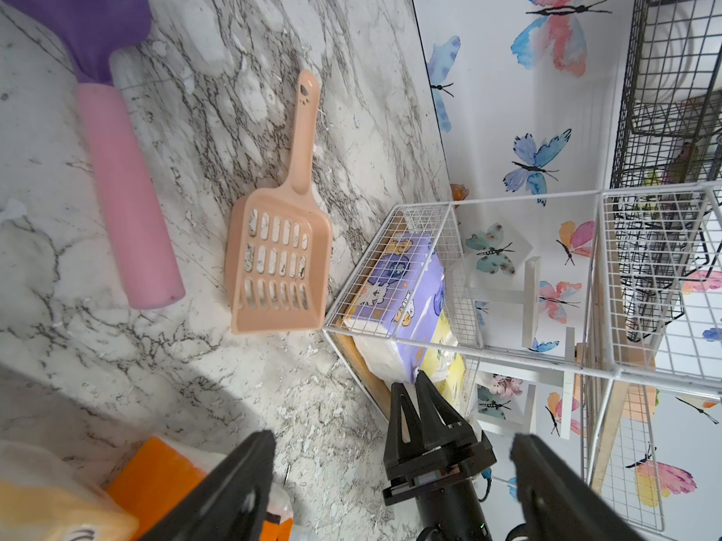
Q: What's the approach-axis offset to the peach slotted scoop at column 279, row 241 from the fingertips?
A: ~171mm
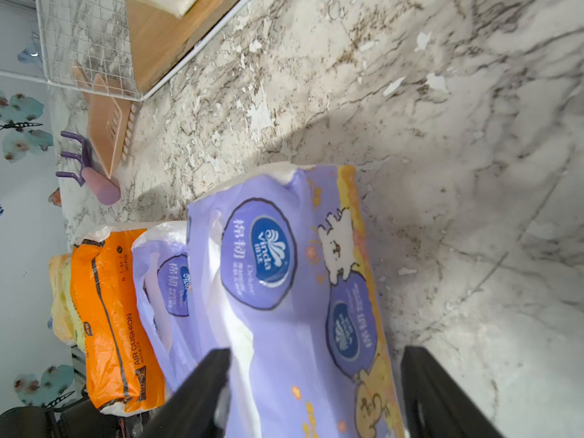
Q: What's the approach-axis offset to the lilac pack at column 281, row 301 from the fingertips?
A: ~25mm
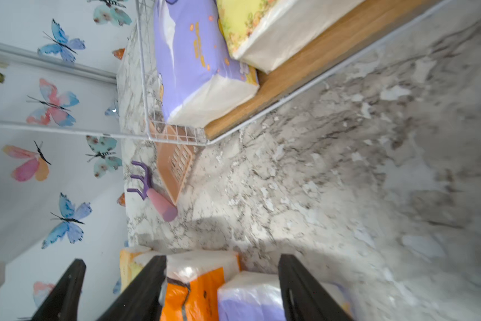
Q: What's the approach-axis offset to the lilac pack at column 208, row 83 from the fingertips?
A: ~86mm
